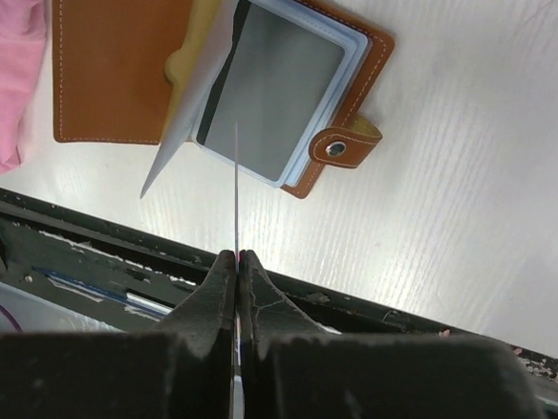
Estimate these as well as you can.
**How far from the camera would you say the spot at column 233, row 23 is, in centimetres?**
roughly 19 cm

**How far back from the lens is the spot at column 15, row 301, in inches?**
roughly 19 in

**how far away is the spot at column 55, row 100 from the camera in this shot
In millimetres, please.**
roughly 195 mm

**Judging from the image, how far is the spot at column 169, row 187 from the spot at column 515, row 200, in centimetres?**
roughly 21 cm

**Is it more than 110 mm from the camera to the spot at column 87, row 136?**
yes

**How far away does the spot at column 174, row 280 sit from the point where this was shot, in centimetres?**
roughly 35 cm

